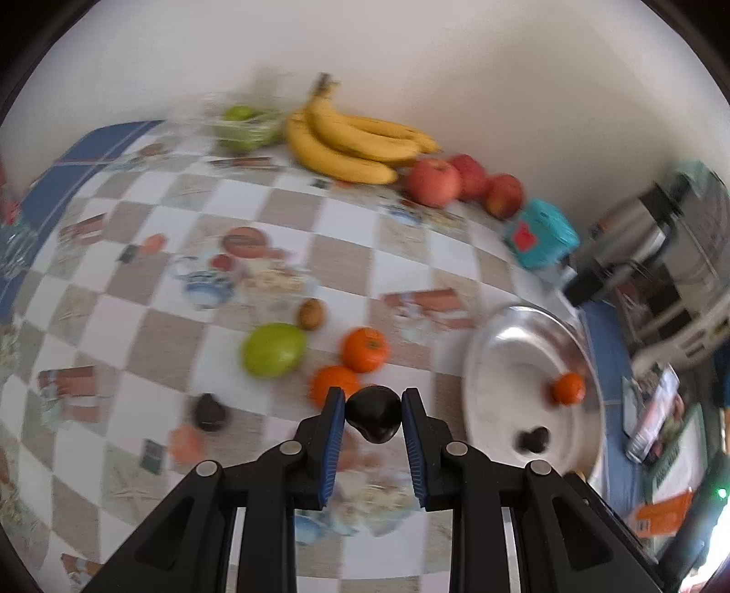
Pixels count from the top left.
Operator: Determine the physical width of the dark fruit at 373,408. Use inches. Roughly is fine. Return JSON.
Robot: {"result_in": 1}
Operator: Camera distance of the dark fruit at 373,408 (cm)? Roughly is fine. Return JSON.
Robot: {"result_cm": 12}
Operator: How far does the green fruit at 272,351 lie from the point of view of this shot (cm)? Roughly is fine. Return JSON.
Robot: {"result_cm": 18}
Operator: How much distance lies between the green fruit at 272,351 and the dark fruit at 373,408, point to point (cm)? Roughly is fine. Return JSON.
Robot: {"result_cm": 10}
